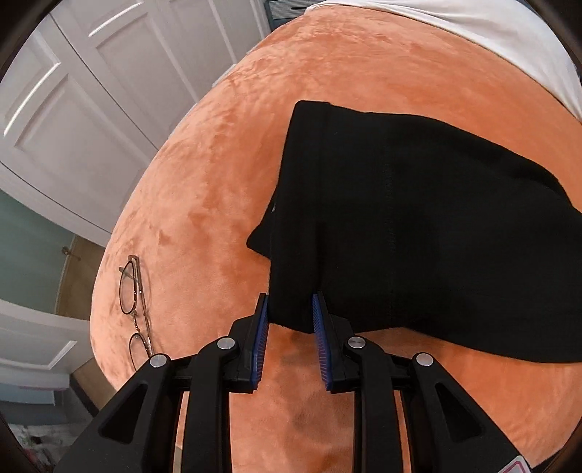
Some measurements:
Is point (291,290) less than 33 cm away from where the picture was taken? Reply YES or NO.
YES
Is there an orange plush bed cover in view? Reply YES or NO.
YES
